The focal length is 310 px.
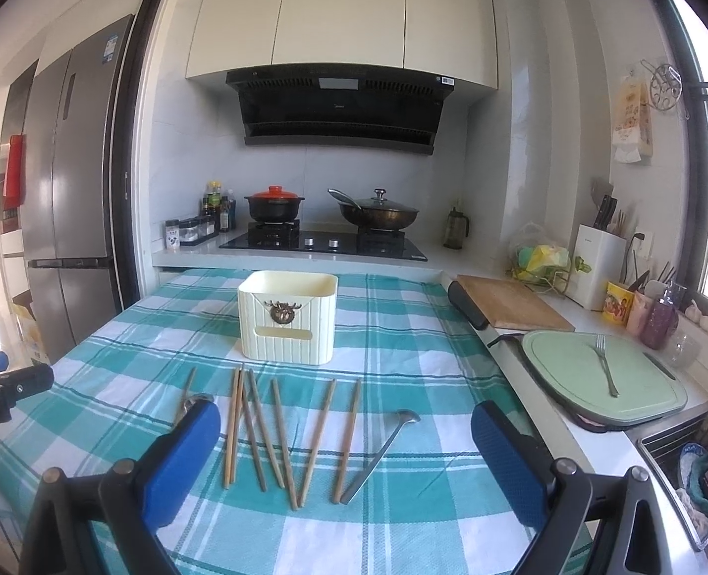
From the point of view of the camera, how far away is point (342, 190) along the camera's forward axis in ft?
4.730

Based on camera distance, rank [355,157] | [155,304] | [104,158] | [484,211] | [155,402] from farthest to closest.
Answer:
[355,157] > [484,211] > [104,158] > [155,304] > [155,402]

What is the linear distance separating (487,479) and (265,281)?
49.5 cm

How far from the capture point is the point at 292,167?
55.14 inches

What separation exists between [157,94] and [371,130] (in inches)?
35.85

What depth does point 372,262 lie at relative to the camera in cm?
96.2

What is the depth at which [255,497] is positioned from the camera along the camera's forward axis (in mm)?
247

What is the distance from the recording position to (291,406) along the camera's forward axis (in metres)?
0.396

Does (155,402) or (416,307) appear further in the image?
(416,307)

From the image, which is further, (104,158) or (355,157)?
(355,157)

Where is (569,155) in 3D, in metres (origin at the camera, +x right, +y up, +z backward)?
(0.740, 0.471, -0.782)

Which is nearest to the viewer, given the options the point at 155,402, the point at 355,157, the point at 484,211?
the point at 155,402

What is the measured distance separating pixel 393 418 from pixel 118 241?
3.513 feet

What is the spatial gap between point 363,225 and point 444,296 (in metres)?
0.438

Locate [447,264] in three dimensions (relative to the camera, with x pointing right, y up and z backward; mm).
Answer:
(329, 83, -1039)

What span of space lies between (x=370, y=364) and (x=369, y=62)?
1055mm

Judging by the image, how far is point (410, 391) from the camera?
1.482 ft

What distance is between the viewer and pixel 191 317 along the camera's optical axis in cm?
62.0

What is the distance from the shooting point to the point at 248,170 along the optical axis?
139.5cm

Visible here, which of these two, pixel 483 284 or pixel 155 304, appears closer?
pixel 155 304

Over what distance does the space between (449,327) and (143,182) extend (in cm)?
106.0

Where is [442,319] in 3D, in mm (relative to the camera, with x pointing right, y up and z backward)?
(216, -75, -721)

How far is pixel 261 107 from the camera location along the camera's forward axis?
1.143 meters
